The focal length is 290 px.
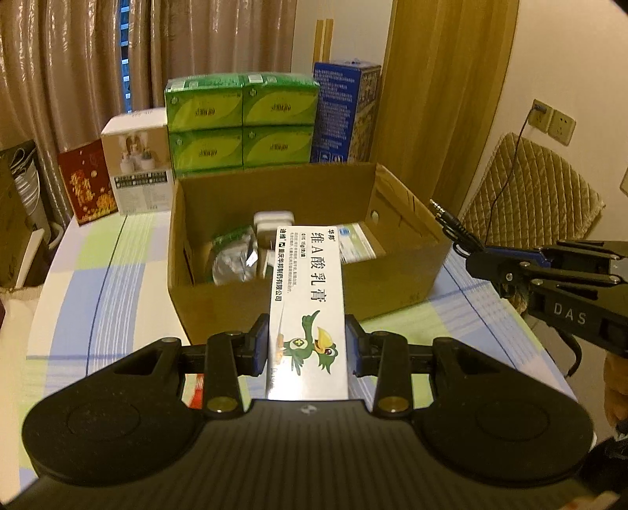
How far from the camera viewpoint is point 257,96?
450 mm

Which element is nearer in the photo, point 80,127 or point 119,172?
point 119,172

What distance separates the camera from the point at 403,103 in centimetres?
69.2

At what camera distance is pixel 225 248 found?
428 mm

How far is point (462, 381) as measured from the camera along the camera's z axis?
64mm

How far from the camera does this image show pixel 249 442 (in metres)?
0.048

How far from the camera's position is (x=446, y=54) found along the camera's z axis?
0.612m

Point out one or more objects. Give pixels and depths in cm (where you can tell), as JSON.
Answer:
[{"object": "open cardboard box", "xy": [393, 283], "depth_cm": 35.5}, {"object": "white box", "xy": [137, 169], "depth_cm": 47.0}, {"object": "red wrapper", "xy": [194, 394]}, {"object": "table", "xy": [98, 283], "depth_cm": 39.2}, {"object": "blue carton", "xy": [342, 114], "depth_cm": 51.8}, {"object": "red card", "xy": [88, 183], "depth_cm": 44.1}]

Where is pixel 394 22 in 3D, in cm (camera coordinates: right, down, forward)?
(20.8, -55.1, 52.8)

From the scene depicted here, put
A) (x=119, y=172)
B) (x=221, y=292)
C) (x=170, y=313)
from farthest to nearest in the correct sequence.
(x=119, y=172) → (x=170, y=313) → (x=221, y=292)

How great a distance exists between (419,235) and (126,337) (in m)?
0.443

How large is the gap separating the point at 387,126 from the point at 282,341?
742 mm

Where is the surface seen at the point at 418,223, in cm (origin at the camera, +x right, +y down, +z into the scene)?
(16.1, -3.9, 40.5)

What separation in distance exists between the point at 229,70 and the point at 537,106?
131.9 cm

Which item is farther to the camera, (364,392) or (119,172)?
(119,172)

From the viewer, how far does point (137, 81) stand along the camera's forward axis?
3.357ft

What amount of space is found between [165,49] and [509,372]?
1544 millimetres

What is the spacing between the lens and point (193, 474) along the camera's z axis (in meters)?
0.038
